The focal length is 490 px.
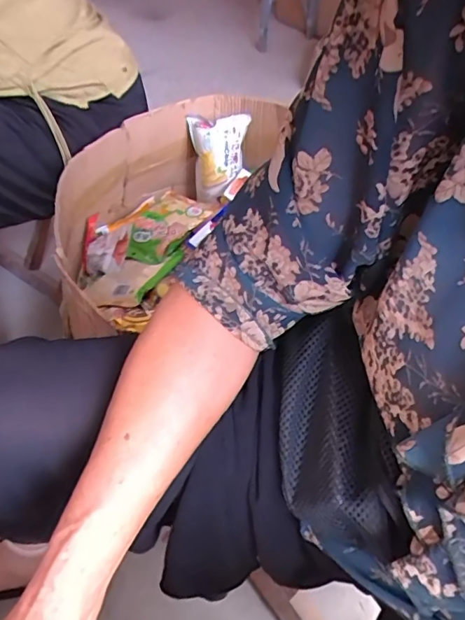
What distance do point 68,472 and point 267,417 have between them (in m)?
0.151

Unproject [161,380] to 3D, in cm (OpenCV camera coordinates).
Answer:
(-4.5, 4.5, 31.0)

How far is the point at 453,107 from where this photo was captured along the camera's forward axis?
23.1 cm

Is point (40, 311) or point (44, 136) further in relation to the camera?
point (40, 311)

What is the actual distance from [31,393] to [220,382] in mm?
133

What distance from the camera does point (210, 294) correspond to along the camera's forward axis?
0.319m

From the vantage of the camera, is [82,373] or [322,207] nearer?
[322,207]

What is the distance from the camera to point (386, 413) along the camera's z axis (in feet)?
0.951

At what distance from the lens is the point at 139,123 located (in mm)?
764

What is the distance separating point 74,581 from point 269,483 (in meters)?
0.156

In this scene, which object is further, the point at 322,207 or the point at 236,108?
the point at 236,108

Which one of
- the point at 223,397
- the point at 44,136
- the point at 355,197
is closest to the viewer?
the point at 355,197

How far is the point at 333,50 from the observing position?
0.233 m

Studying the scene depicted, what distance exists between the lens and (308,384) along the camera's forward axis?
1.189 feet

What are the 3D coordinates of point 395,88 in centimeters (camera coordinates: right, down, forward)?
(7.6, -10.3, 22.6)

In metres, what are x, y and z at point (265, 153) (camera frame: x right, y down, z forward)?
(0.058, -0.281, 0.871)

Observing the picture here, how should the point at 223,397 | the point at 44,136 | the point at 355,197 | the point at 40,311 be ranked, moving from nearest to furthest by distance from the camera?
the point at 355,197 → the point at 223,397 → the point at 44,136 → the point at 40,311

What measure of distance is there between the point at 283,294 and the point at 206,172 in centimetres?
58.4

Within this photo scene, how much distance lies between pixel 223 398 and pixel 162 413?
0.046 m

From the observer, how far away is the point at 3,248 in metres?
1.088

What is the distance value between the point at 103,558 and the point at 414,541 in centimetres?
18.4

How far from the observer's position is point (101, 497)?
0.935ft

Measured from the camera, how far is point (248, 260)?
315mm
